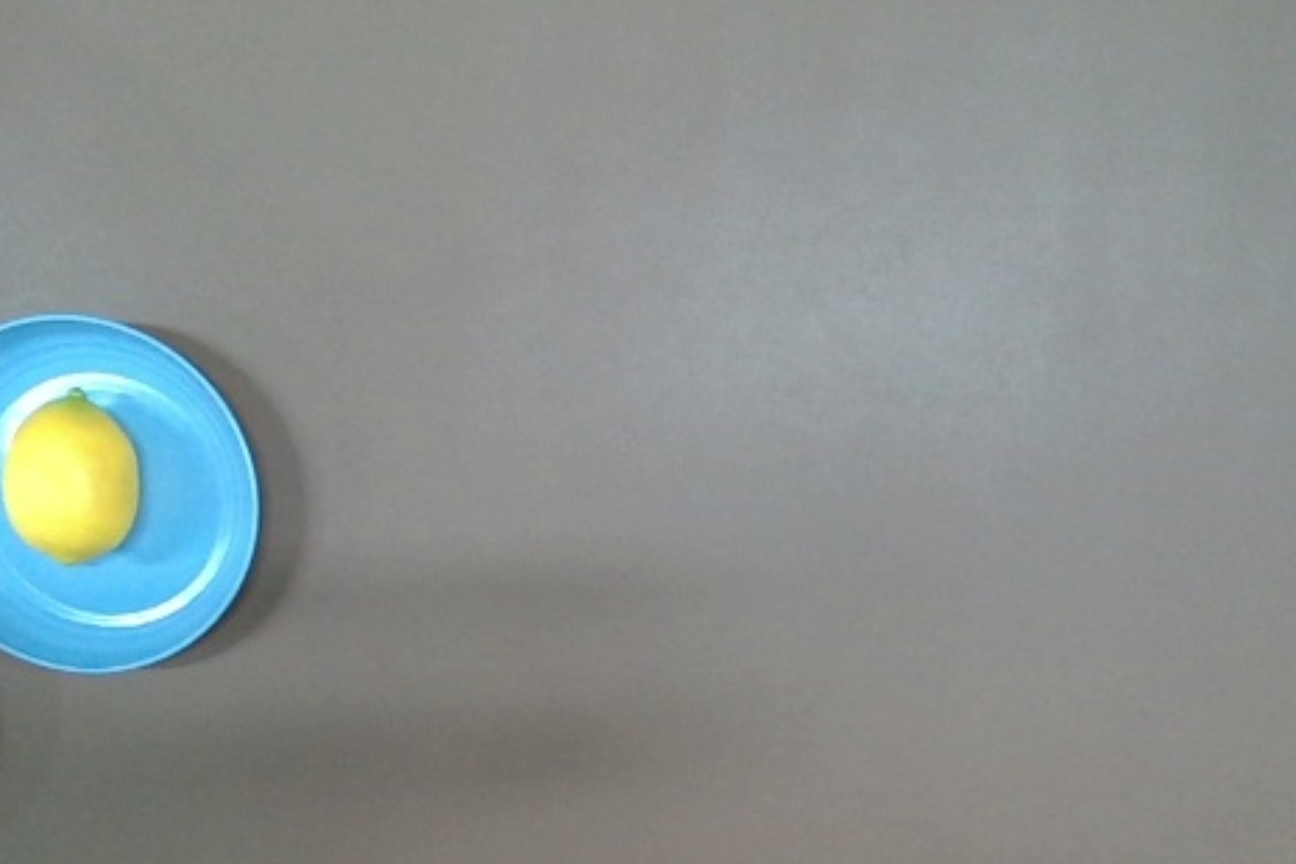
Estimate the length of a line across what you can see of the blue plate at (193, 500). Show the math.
Real span ≈ 19.9 cm
Edges: (78, 316), (78, 670)
Apparent span = 670 - 316 = 354 px
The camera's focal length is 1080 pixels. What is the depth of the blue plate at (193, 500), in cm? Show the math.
Depth = focal length · real span / apparent span = 1080 · 19.9 / 354 = 60.7 cm
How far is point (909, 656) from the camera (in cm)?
63.8
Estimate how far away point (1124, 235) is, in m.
0.599
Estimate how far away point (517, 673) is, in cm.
63.8
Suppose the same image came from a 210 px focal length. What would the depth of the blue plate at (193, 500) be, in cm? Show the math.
Depth = focal length · real span / apparent span = 210 · 19.9 / 354 = 11.8 cm
